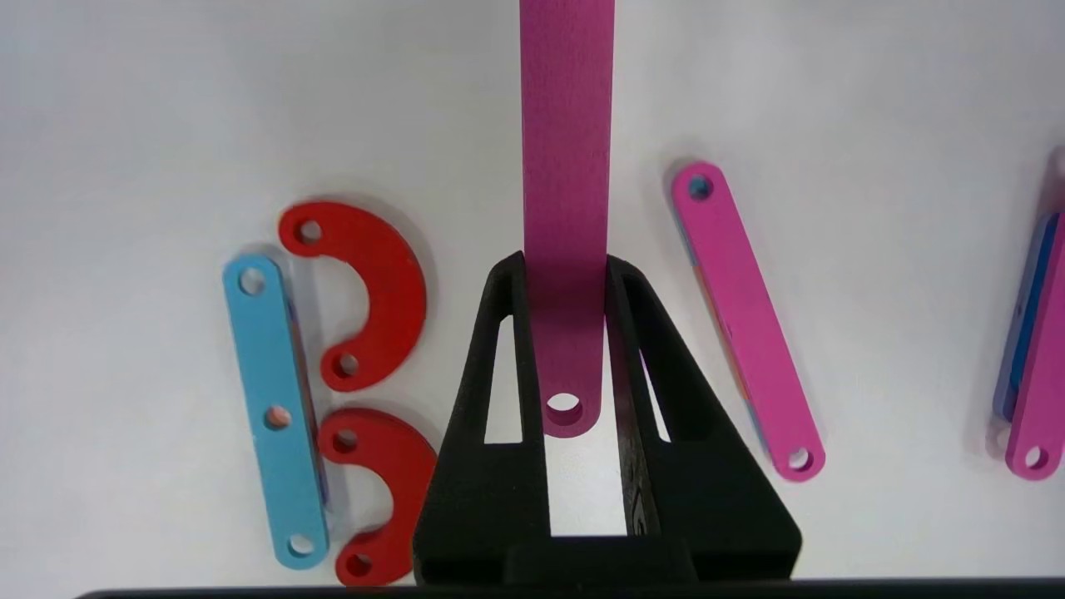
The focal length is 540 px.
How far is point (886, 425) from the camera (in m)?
0.22
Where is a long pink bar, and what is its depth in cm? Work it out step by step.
Pixel: (708, 213)
Edges: (689, 166), (808, 478)
Size in pixels = √((808 - 689)² + (478 - 166)²) = 334 px
Physical size ≈ 13.0 cm
Depth = focal length · physical size / size in pixels = 540 · 13.0 / 334 = 21.0 cm
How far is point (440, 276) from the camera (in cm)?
20.5
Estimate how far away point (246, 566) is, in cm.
21.5
